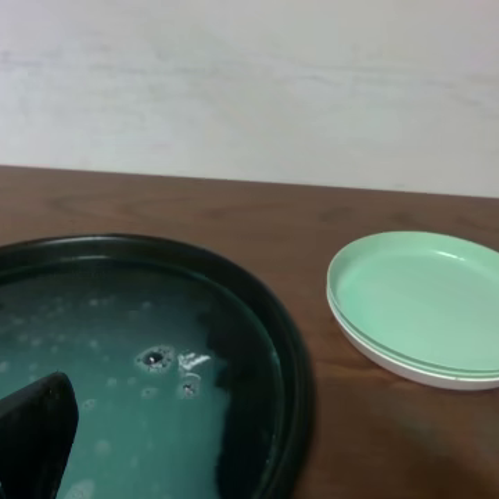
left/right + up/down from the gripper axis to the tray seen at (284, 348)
0.5 centimeters to the left, 12.9 centimeters down
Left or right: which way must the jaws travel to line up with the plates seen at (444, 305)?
Right
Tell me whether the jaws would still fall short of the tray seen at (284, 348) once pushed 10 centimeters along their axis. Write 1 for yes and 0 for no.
1
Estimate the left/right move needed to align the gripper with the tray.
0.5 centimeters to the left
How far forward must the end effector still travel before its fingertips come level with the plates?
25.8 centimeters
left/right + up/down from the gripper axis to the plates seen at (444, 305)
13.0 centimeters to the right, 13.3 centimeters down
